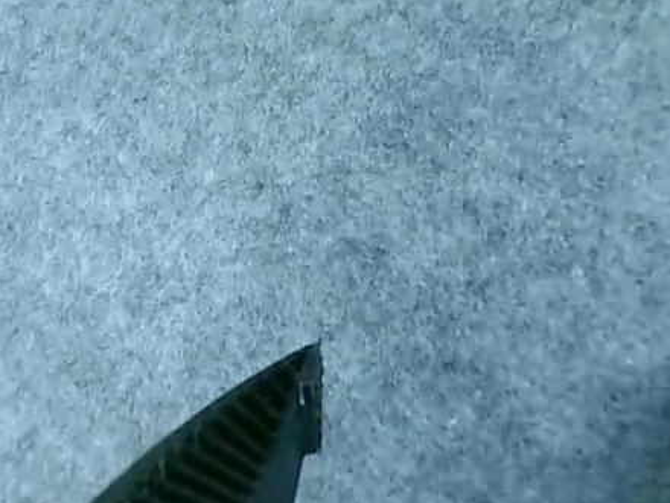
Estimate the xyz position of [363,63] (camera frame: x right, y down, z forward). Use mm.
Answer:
(7, -44, 161)

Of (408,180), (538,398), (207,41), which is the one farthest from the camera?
(207,41)

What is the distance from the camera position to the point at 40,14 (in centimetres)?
21.4

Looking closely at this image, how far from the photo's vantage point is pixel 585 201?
0.131 meters

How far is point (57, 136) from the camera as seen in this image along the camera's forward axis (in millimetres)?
197

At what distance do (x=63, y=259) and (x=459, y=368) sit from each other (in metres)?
0.110

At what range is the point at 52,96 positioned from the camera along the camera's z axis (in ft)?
0.663

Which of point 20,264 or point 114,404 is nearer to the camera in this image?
point 114,404

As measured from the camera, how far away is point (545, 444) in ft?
0.402

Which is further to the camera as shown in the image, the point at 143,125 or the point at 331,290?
the point at 143,125

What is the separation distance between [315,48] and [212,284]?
0.203 feet

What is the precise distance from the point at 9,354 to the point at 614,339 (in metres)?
0.148

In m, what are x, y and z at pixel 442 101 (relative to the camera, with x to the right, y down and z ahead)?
(0.023, -0.033, 0.150)

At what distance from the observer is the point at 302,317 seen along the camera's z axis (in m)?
0.150

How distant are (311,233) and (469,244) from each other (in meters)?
0.036

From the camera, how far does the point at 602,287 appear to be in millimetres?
126

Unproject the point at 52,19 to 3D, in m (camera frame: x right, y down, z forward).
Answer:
(-0.085, -0.070, 0.212)

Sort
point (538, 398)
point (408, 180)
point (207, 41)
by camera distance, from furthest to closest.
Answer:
point (207, 41) > point (408, 180) > point (538, 398)

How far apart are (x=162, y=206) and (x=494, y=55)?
87 millimetres

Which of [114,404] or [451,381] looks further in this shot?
[114,404]

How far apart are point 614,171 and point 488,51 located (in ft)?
0.128

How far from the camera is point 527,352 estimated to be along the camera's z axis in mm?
128

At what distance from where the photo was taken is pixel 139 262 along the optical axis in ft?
0.566
